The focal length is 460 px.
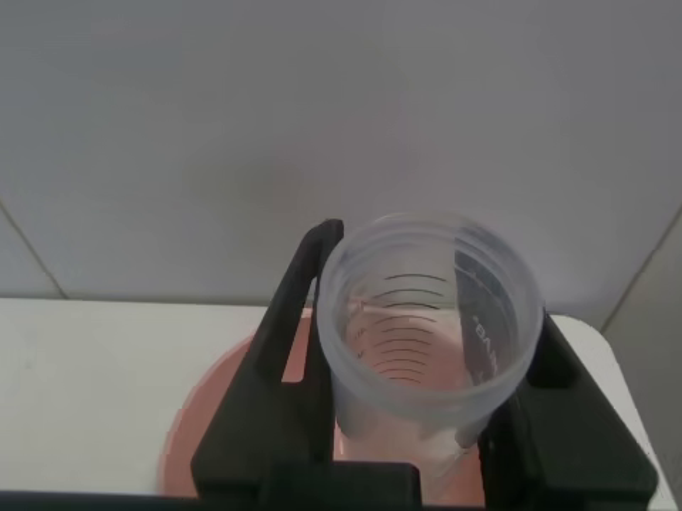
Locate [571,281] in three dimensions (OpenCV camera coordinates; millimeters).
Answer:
(157, 18, 306)

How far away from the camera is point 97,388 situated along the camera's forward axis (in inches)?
11.35

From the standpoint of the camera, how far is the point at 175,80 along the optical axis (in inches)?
8.64

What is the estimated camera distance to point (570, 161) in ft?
0.787

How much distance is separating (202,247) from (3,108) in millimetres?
122

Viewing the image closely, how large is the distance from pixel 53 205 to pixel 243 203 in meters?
0.115

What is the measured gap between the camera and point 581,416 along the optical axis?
2.78 inches

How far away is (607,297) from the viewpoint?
12.42 inches

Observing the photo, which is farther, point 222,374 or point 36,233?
point 36,233

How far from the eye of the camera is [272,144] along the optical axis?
0.793 ft

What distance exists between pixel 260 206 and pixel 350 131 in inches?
2.86

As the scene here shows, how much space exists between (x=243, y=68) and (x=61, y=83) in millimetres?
88

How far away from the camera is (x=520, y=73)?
208 millimetres

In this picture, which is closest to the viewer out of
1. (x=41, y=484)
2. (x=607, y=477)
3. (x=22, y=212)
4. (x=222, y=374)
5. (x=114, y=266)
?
(x=607, y=477)

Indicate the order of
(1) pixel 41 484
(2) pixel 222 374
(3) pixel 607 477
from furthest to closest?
1. (1) pixel 41 484
2. (2) pixel 222 374
3. (3) pixel 607 477

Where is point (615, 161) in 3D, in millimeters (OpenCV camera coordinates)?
(146, -50, 238)

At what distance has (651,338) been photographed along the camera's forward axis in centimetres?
32.4

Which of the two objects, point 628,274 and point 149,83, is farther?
point 628,274

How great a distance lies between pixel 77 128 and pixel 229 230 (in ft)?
0.311

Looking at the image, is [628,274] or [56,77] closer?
[56,77]

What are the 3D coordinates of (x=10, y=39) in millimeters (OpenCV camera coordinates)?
(-146, -96, 210)

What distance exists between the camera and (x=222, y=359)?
218 mm

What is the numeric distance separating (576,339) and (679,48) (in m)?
0.191
